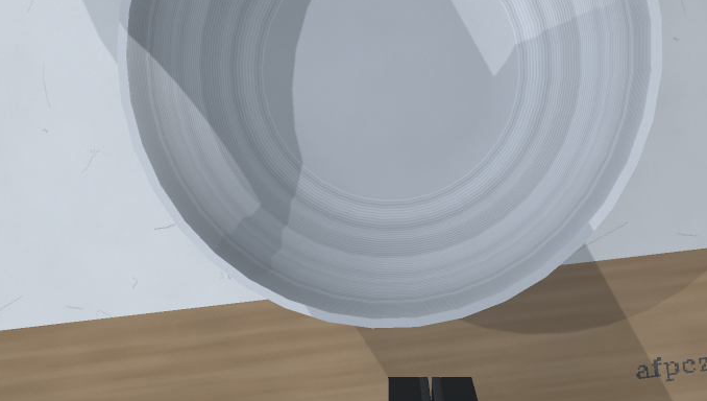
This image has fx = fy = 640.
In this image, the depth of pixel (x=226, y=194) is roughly 22 centimeters.
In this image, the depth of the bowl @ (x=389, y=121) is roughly 23 centimeters.
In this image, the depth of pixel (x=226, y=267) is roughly 21 centimeters.
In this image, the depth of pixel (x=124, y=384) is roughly 26 centimeters.
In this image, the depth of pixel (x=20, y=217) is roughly 25 centimeters.
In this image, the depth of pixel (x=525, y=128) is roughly 22 centimeters.
